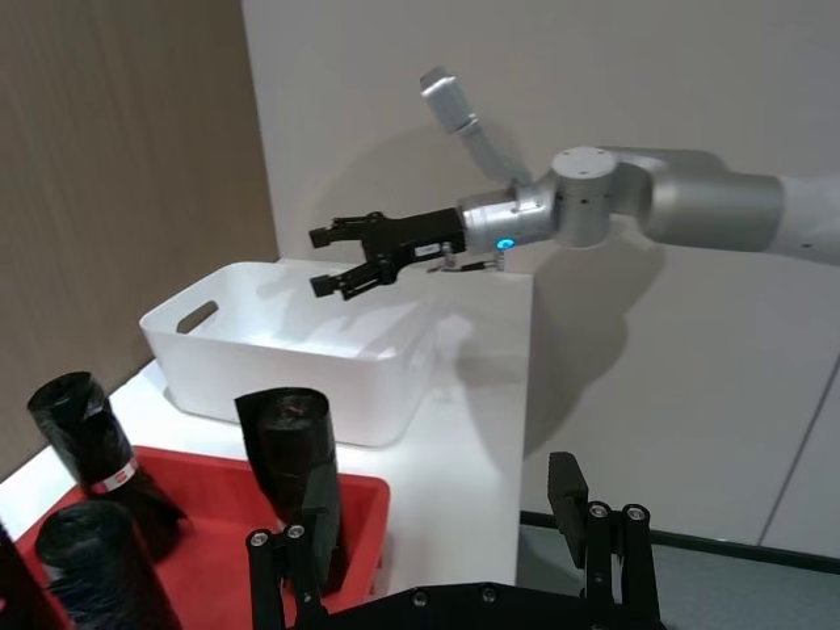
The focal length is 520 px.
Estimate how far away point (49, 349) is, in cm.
54.1
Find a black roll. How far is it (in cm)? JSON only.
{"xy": [71, 412], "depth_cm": 33.8}
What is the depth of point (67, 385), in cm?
35.8
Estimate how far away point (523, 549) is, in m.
1.22
